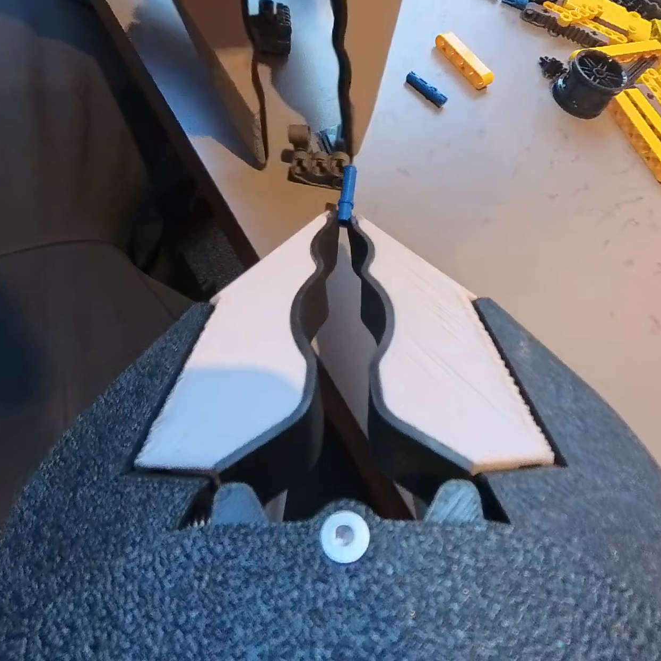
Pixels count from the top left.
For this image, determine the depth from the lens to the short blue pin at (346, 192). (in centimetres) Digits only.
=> 14.3
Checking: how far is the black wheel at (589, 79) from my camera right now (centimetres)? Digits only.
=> 19.6
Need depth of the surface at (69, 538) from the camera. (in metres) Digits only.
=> 0.061
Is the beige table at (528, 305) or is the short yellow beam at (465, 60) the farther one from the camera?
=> short yellow beam
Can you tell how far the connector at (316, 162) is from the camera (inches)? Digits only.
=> 6.6
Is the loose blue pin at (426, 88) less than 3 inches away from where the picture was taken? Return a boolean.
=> False
